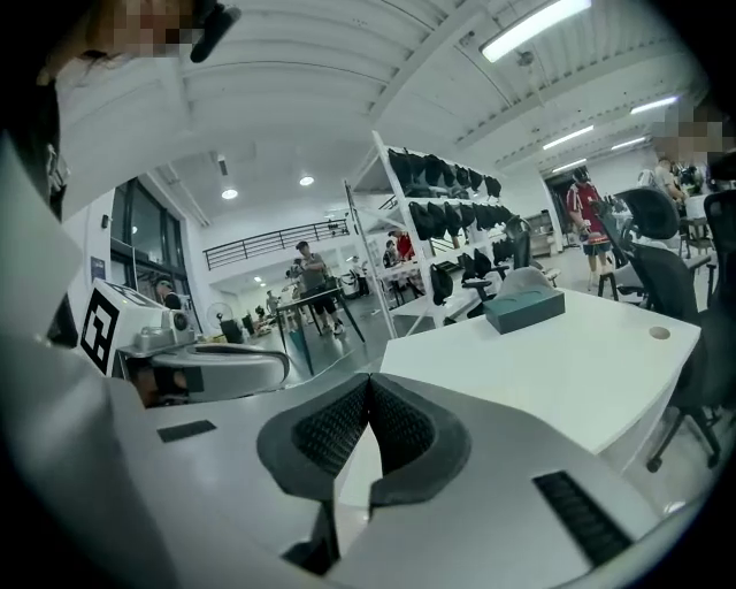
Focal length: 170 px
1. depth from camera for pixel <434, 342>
It's roughly 603 mm from the lens.
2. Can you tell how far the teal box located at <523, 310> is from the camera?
435 mm or so.
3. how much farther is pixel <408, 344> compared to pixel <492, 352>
Around 246 mm deeper.
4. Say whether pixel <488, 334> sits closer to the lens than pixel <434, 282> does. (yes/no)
Yes.
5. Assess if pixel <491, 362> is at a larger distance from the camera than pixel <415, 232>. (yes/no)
No.
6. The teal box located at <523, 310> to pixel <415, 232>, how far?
approx 775 mm
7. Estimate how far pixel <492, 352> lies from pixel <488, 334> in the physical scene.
The distance is about 115 mm.
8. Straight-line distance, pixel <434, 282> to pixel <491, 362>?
About 719 mm apart.
